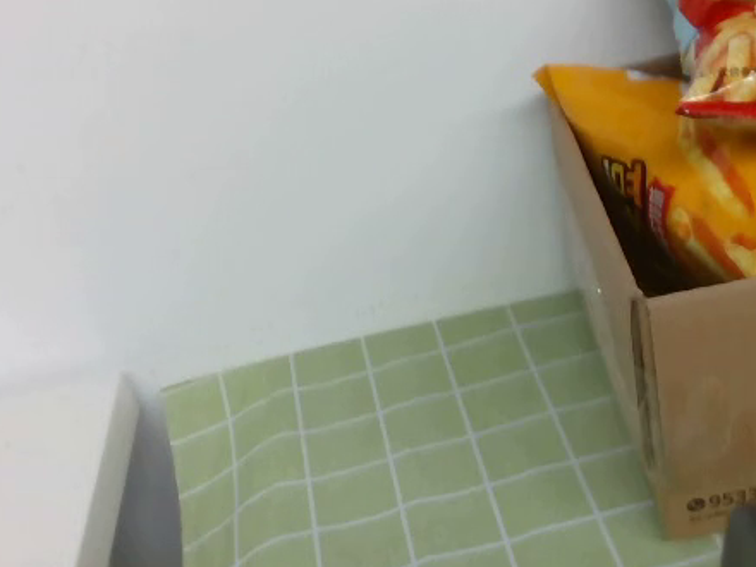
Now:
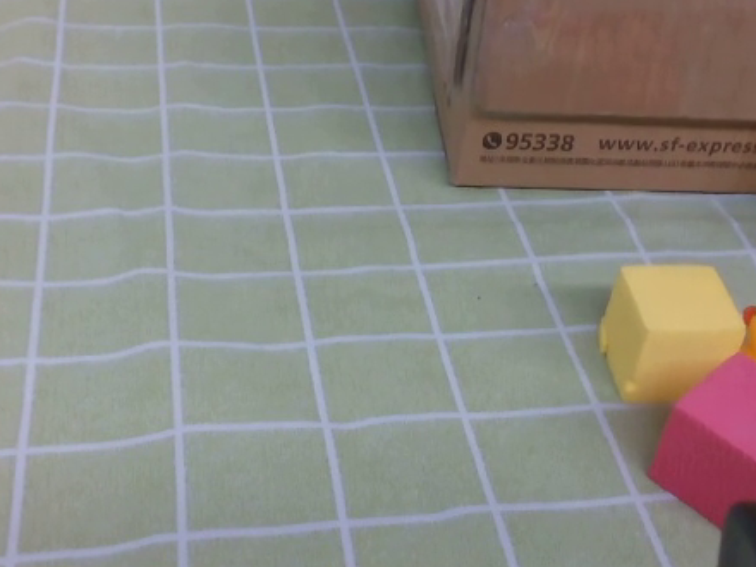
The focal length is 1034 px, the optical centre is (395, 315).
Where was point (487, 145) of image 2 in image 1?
[692, 508]
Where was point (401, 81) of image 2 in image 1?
[596, 421]
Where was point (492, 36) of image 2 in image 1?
[673, 441]
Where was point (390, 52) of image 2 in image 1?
[580, 387]
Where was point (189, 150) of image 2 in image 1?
[432, 552]
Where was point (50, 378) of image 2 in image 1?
out of view
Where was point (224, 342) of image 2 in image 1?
out of view
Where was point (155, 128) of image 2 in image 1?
[399, 532]
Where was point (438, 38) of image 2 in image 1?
[623, 403]
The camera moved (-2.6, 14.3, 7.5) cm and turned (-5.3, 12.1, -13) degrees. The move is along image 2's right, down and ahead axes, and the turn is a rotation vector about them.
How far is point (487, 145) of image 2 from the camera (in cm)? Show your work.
Match in image 1: (692, 508)
Lens distortion: small
Without the rotation = (692, 508) rotated by (5.3, -12.1, 13) degrees = (428, 441)
Shift in y = 441 − 145 = 296 px
Pixels from centre = 441 − 315 = 126 px
Depth = (focal length × move down − pixels from centre × move ahead) / shift = (1034 × 14.3 − 126 × 7.5) / 296 = (14786.2 − 945) / 296 = 13841.2 / 296 = 46.8 cm
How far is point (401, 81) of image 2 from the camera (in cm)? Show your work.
Match in image 1: (596, 421)
Lens distortion: small
Without the rotation = (596, 421) rotated by (5.3, -12.1, 13) degrees = (359, 342)
Shift in y = 342 − 81 = 261 px
Pixels from centre = 342 − 315 = 27 px
Depth = (focal length × move down − pixels from centre × move ahead) / shift = (1034 × 14.3 − 27 × 7.5) / 261 = (14786.2 − 202.5) / 261 = 14583.7 / 261 = 55.9 cm
